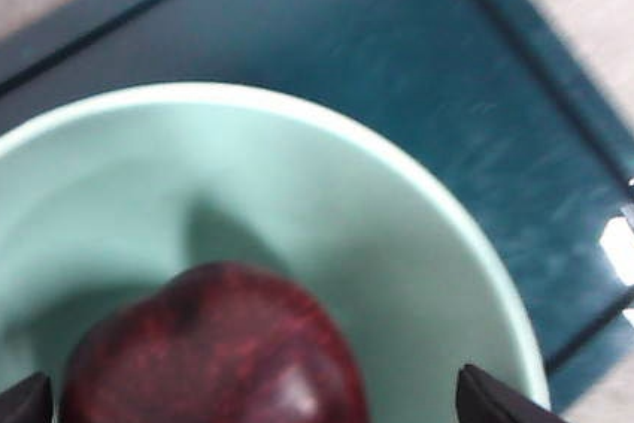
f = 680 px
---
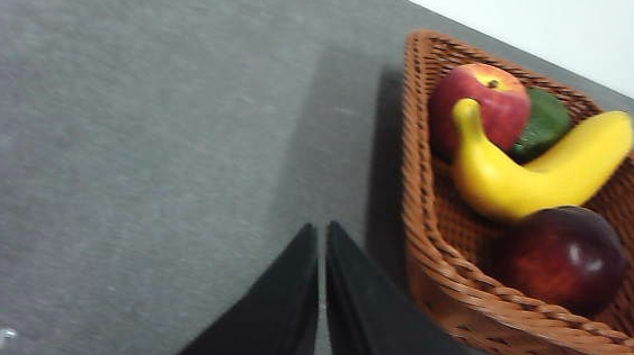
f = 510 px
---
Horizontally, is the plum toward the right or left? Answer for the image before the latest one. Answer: left
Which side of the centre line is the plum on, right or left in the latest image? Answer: right
